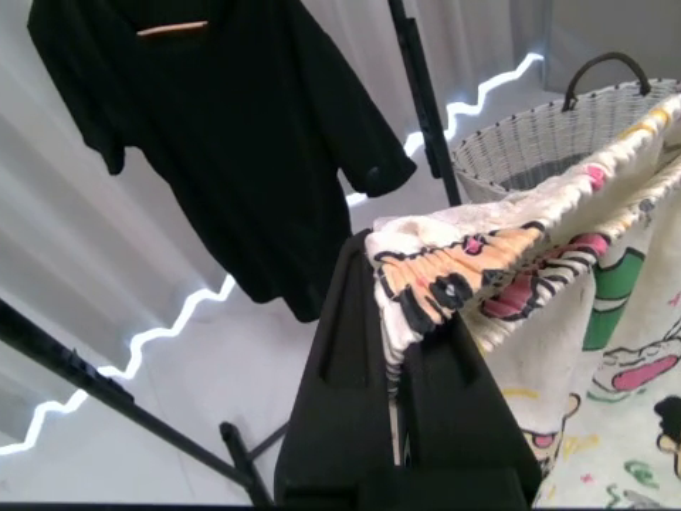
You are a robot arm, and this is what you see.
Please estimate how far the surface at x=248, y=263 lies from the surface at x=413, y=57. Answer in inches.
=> 17.3 inches
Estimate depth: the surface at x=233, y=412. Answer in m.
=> 1.201 meters
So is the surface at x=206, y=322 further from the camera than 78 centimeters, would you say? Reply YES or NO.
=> YES
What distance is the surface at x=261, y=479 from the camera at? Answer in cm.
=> 106.2 centimeters
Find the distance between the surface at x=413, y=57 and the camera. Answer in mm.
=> 726 millimeters
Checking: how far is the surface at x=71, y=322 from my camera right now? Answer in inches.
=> 42.2 inches
